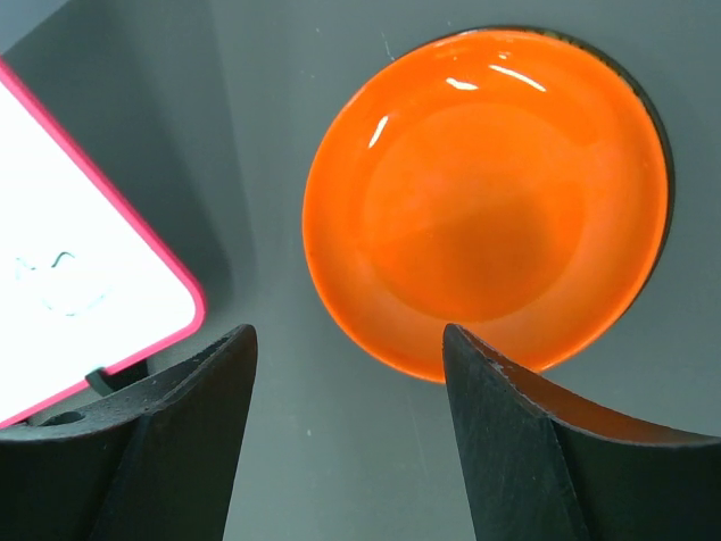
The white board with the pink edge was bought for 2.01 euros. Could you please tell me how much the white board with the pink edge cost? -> The white board with the pink edge cost 2.01 euros.
Estimate depth: the orange plate at <485, 201>. Answer in millimeters. Digits only. -> 206
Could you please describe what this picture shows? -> A view between two dark gripper fingers shows a shiny orange plate on a grey surface, with a white board edged in pink to the left.
Tell me the distance from the viewpoint to point <570, 508>. Answer in millimeters. Digits only. -> 62
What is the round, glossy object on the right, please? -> An orange plate
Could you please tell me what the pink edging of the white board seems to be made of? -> Apparently plastic
